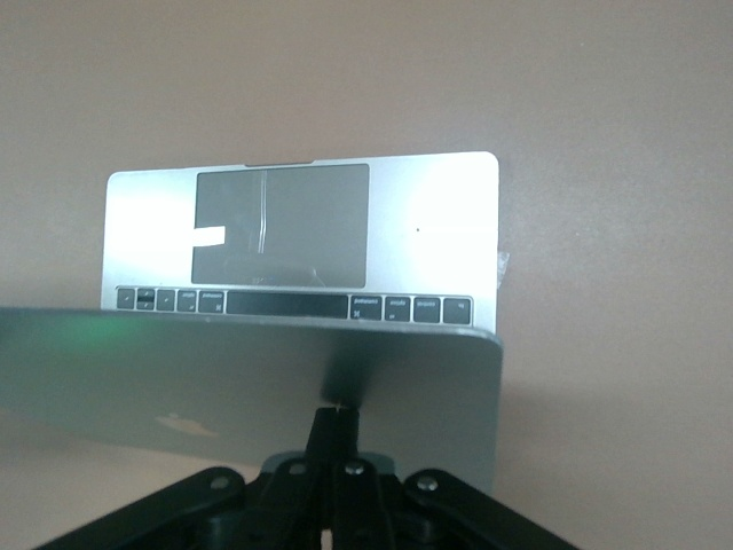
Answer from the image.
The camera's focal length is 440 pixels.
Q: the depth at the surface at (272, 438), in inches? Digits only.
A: 8.8
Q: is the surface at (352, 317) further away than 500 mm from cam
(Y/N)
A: N
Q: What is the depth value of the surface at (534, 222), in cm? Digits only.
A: 27.8
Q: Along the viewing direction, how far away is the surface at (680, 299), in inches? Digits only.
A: 10.0
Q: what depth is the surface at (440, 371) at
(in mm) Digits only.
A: 130
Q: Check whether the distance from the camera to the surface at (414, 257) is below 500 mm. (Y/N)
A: Y
